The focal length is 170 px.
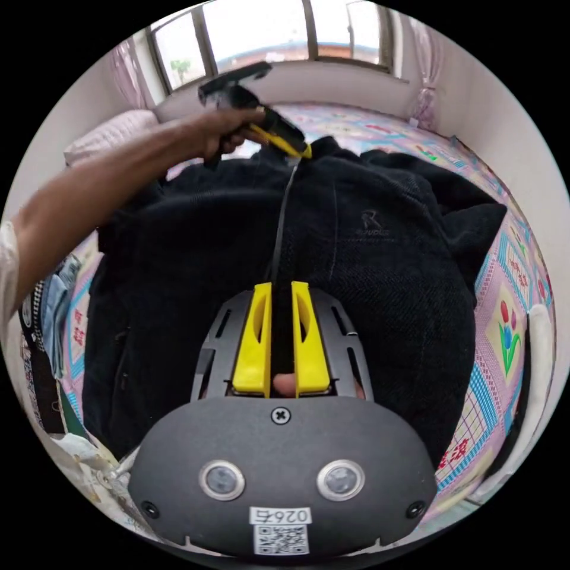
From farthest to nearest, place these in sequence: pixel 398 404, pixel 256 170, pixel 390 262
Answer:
1. pixel 256 170
2. pixel 390 262
3. pixel 398 404

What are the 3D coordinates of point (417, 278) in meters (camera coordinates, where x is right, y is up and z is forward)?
(0.142, 0.012, 0.146)

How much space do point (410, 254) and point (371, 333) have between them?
10.8 centimetres

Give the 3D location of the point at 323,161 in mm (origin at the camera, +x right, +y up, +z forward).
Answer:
(70, 231, 247)

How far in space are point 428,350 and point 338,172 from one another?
278 mm

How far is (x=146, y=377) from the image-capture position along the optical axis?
0.468 ft

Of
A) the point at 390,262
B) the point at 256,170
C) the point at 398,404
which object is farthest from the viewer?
the point at 256,170

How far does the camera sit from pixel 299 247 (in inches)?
7.59

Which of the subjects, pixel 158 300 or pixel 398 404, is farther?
pixel 158 300

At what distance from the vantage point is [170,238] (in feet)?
0.645

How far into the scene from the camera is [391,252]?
0.556ft

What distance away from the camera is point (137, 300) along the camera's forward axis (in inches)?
6.96

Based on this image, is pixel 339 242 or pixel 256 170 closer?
pixel 339 242

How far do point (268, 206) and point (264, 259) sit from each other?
0.093 metres

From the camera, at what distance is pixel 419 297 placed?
0.138 m

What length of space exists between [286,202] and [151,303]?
24.0 centimetres

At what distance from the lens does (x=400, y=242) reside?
0.173 meters

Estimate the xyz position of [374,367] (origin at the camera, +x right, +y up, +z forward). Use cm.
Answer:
(8.3, -7.2, 13.3)

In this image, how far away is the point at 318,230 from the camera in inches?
7.90

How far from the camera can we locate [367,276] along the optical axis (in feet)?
0.522

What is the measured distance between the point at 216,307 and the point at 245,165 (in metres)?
0.281

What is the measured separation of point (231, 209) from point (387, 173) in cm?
24.6

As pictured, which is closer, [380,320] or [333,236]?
[380,320]
